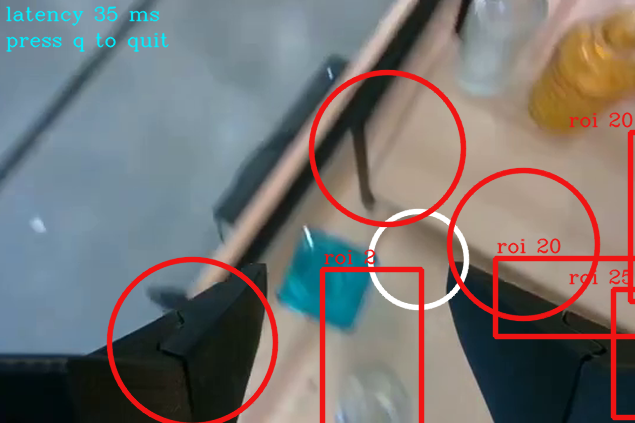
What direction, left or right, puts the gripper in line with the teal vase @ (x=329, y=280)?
left
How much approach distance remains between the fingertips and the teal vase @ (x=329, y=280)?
17.6 centimeters
